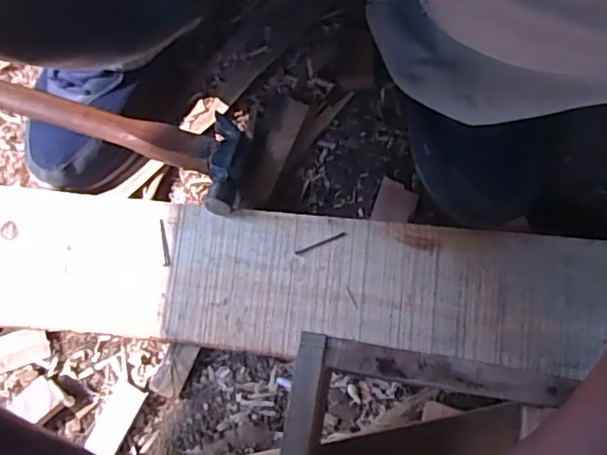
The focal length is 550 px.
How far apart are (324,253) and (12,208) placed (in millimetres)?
286

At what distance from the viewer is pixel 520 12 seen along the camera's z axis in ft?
0.593

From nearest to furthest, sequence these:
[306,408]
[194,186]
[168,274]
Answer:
[306,408] < [168,274] < [194,186]

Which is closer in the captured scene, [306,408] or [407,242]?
[306,408]

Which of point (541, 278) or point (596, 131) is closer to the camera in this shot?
point (541, 278)

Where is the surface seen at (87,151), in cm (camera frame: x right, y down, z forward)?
(-18.8, -6.5, 49.1)

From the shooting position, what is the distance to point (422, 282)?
1.464 ft

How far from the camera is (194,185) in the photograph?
1.709 ft

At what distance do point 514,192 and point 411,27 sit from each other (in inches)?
6.31

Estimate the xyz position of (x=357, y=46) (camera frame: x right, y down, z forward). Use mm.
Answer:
(52, -169, 523)

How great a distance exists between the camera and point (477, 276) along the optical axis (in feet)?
1.449

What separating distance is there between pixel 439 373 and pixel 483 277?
0.179 metres

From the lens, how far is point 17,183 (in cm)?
53.2

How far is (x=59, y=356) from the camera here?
48.8 cm

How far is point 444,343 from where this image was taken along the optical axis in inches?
17.11

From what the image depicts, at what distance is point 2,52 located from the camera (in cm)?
32.3

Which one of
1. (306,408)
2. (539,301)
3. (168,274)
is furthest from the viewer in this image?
(168,274)

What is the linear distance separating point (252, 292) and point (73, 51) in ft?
0.725

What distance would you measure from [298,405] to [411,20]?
0.984ft

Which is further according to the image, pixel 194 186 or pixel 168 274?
pixel 194 186

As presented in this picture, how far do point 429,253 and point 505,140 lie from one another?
11.9 cm

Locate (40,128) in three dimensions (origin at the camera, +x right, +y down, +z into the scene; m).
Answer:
(-0.234, -0.088, 0.504)

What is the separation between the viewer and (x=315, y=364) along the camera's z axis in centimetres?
28.8
